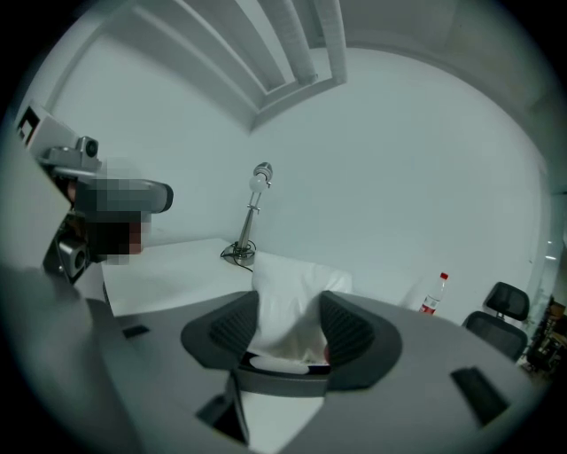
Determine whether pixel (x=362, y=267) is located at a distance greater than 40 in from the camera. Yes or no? no
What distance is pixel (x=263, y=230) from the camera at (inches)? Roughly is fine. approx. 28 in
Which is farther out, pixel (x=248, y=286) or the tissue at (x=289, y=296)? pixel (x=248, y=286)
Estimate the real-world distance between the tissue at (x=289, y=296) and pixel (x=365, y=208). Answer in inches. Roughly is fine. approx. 22 in
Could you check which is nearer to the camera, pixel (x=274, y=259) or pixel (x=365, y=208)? pixel (x=274, y=259)
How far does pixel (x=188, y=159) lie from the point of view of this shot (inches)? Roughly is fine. approx. 19 in
